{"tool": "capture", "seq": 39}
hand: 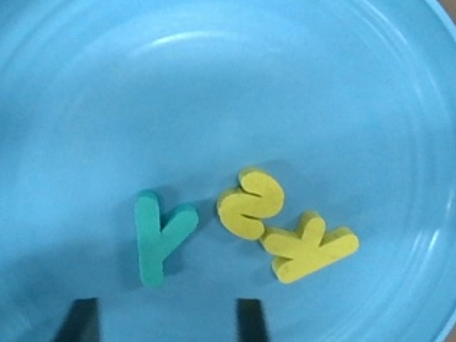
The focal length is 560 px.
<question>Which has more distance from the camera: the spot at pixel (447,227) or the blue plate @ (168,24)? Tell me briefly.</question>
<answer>Farther: the spot at pixel (447,227)</answer>
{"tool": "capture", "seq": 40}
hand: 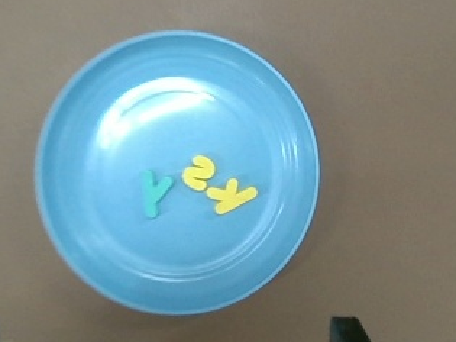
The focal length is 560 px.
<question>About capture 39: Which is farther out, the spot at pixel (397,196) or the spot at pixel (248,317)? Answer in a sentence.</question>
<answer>That's the spot at pixel (397,196).</answer>
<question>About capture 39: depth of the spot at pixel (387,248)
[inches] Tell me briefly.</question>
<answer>Looks like 8.6 inches.</answer>
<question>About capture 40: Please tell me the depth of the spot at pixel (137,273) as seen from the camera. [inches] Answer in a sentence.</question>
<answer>The spot at pixel (137,273) sits about 16.0 inches away.</answer>
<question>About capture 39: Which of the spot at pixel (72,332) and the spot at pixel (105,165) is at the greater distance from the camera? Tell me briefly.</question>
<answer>The spot at pixel (105,165), I'd say.</answer>
